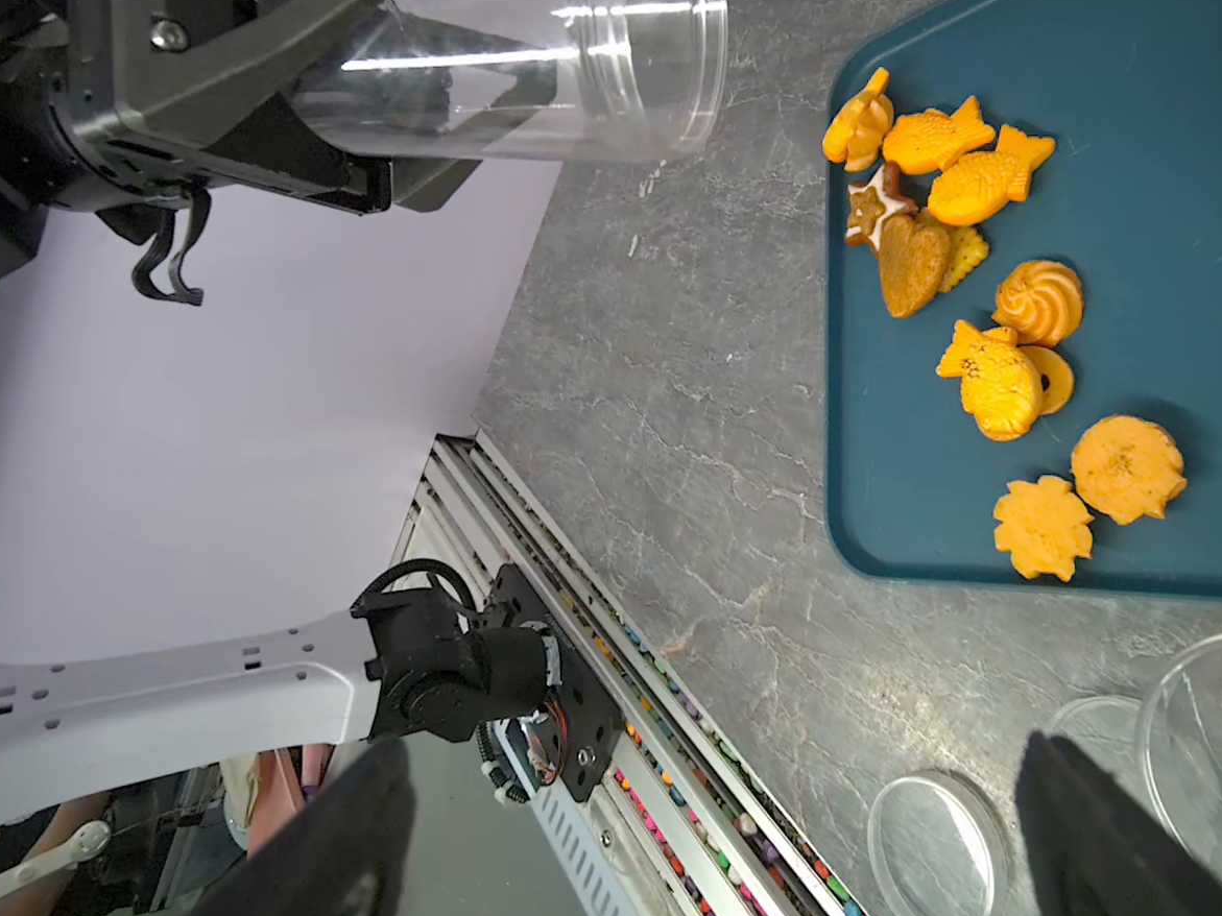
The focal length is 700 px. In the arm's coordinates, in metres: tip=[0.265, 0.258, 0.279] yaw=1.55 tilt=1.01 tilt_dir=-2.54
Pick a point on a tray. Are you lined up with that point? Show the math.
Tray: at (1108, 47)
Where the gripper would land if lowered straight down: (1171, 673)
Gap right in the picture ≈ 0.015 m, ignoring height (the point only appears left of the landing spot because of the viewpoint)
Gap up in the picture ≈ 0.272 m
Picture right, in the arm's axes = (cos(yaw), sin(yaw)) = (cos(1.55), sin(1.55)) = (0.021, 1.000)
Picture up, in the arm's axes = (-sin(yaw), cos(yaw)) = (-1.000, 0.021)
Move = gap right × picture right + gap up × picture up = 0.015 × (0.021, 1.000) + 0.272 × (-1.000, 0.021) = (-0.272, 0.021) m
Target = tip + move = (0.265, 0.258) + (-0.272, 0.021) = (-0.007, 0.279) m
Distance to move = √((-0.272)² + 0.021²) = 0.273 m
Lined up (within 0.02 m)? 0.273 ≥ 0.02, so no
